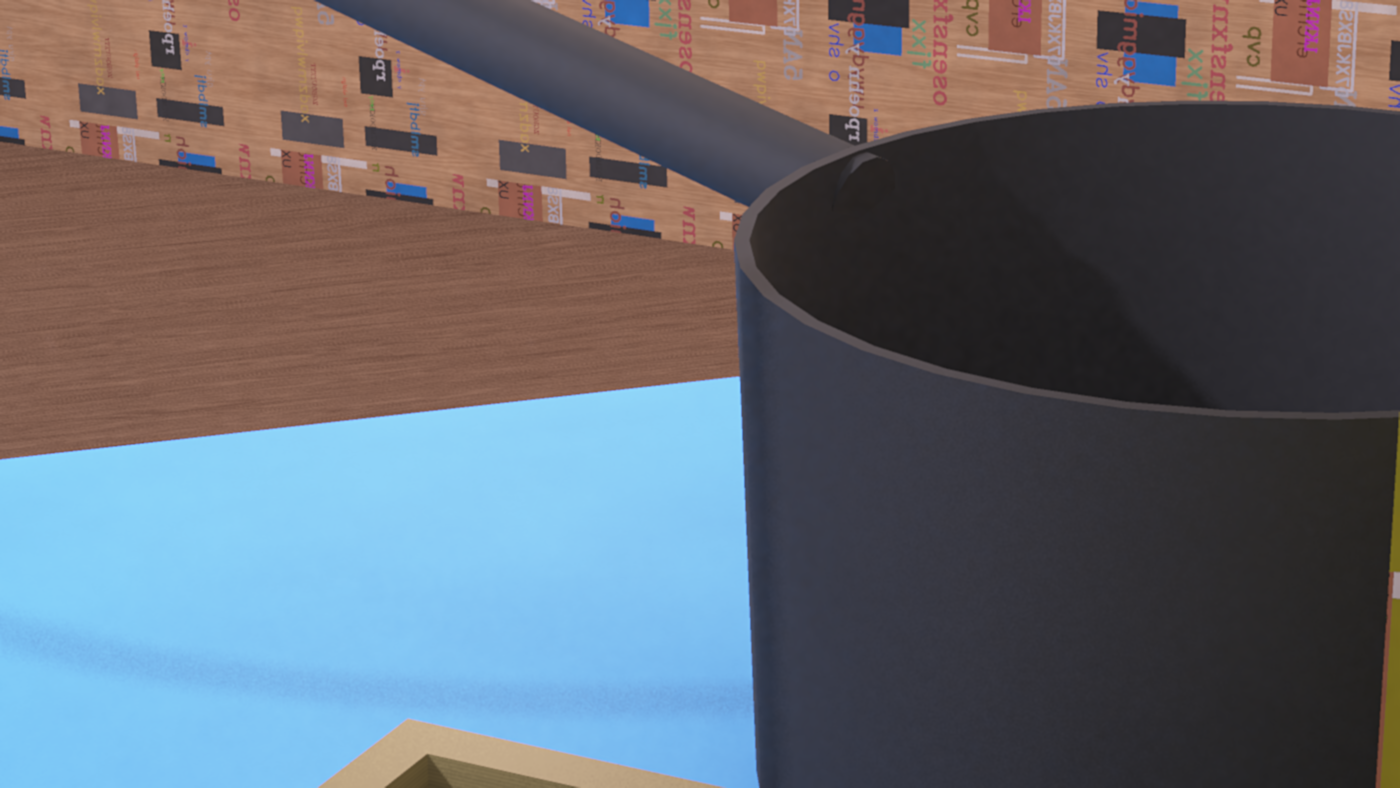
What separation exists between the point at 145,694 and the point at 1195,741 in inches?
10.07

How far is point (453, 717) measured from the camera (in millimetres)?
676

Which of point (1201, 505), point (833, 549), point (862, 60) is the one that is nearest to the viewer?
point (1201, 505)

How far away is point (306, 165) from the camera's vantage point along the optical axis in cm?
358.0

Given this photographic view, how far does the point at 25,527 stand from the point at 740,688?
0.662ft

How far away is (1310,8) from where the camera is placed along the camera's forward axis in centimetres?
295.1

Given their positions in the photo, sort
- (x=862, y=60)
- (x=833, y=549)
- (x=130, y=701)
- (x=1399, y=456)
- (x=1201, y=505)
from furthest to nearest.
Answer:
(x=862, y=60)
(x=130, y=701)
(x=833, y=549)
(x=1201, y=505)
(x=1399, y=456)

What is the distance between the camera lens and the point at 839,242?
66.8 cm

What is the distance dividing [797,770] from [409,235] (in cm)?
283.4

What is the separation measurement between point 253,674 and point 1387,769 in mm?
323

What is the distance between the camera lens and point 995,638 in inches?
21.58

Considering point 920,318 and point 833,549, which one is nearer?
point 833,549

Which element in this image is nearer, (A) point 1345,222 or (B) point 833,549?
(B) point 833,549

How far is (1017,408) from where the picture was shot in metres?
0.530

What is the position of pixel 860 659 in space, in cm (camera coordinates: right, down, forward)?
(2.9, 4.8, 57.4)

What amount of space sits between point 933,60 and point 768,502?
259.5cm

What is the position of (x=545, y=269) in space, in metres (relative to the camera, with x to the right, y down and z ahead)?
(-0.161, -0.130, 3.289)

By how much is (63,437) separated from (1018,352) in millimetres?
2240

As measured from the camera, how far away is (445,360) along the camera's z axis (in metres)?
3.029

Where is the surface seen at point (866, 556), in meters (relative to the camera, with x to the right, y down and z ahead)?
(0.030, 0.029, 0.564)

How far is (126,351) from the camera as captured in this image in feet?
10.074

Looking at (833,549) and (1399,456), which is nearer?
(1399,456)

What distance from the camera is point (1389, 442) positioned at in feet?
1.692
